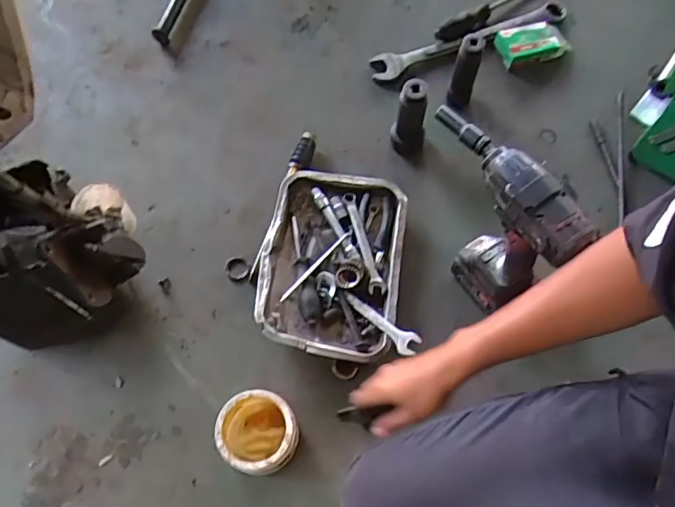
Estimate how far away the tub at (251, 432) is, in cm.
71.5
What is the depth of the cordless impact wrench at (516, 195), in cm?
71.7
